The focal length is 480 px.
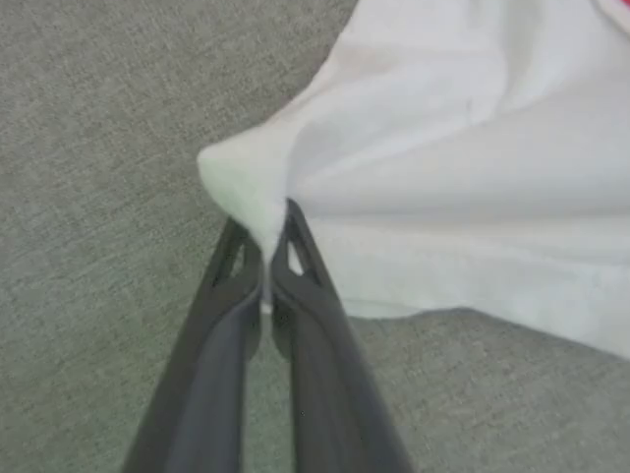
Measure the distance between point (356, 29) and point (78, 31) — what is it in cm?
6.7

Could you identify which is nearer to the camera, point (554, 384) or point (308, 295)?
point (308, 295)

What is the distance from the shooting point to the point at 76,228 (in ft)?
0.36

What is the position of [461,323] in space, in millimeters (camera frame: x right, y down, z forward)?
(33, 19, 118)

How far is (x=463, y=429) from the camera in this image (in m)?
0.12

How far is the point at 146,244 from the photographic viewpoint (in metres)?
0.11

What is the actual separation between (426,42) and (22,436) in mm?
138

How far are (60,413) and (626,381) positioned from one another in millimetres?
134

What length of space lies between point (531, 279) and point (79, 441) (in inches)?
4.50

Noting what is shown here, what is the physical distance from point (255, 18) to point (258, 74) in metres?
0.01

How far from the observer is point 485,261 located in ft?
0.38

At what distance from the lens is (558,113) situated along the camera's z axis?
11.4 centimetres

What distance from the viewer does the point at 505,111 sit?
114mm

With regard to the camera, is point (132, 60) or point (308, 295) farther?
point (132, 60)

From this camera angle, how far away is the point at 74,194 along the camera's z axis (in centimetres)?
10.8

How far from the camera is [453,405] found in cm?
12.0

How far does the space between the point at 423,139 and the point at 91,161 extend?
0.256ft

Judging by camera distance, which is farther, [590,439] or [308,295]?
[590,439]

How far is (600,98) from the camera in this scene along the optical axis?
116mm

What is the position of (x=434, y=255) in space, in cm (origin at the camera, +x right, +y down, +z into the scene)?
(2.7, 0.4, 11.6)

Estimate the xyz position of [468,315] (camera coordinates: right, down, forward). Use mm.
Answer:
(35, 17, 118)
